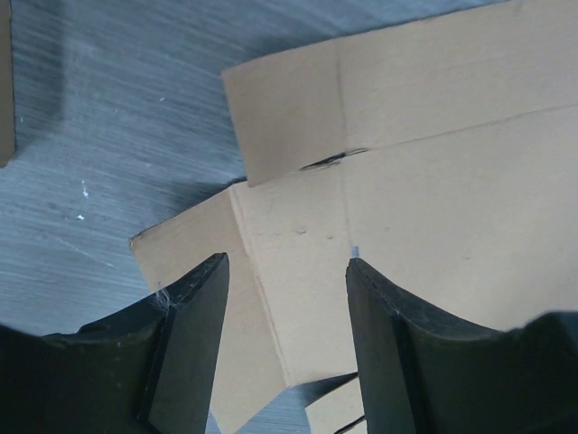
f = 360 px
<question>How far do the fingertips need to slide left or right to match up with the cardboard at pixel <456, 203> in mm? Format: JSON Use signs: + is right.</question>
<answer>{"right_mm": 107}</answer>
<question>Compute the distance along the gripper's forward axis from the finger tips to the cardboard at pixel <456, 203>. In mm, please. Format: JSON</question>
<answer>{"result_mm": 66}</answer>
